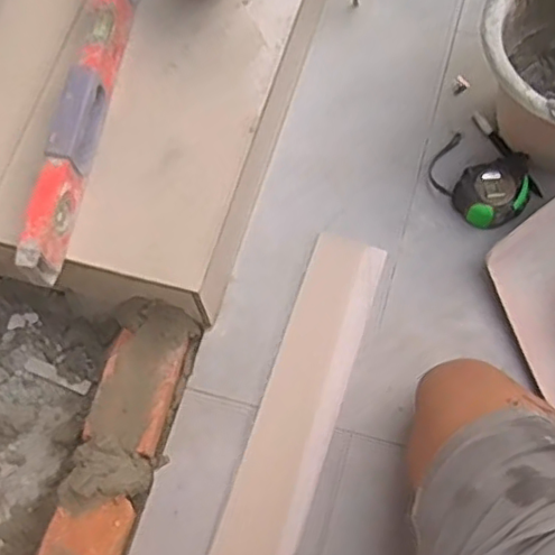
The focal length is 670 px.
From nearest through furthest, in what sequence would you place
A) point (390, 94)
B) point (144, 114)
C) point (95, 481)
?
point (95, 481) < point (144, 114) < point (390, 94)

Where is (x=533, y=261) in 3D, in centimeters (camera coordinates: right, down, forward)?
(30.8, -1.8, 79.1)

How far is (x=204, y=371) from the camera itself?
78.4 centimetres

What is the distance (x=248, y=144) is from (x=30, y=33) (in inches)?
11.31

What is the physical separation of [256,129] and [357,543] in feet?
1.564

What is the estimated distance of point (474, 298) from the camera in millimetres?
798

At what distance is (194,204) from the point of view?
764 millimetres

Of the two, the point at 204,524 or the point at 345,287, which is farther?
the point at 345,287

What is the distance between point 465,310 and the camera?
2.610ft

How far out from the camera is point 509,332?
30.55 inches

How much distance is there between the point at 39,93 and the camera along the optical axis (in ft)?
2.634

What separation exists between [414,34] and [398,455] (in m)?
0.585

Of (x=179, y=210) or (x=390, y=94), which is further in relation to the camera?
(x=390, y=94)

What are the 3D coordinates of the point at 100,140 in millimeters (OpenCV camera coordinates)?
(-193, -147, 787)

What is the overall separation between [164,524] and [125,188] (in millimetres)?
370

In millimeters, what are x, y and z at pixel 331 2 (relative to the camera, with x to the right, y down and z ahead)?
(77, -371, 971)

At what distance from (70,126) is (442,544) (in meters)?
0.555

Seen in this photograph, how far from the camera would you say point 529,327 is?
2.520 feet

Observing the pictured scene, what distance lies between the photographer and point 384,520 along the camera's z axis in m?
0.682

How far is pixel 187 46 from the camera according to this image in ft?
2.755

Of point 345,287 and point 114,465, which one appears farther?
point 345,287

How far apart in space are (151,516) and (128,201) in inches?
13.58

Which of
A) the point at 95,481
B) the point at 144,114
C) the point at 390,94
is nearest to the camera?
the point at 95,481
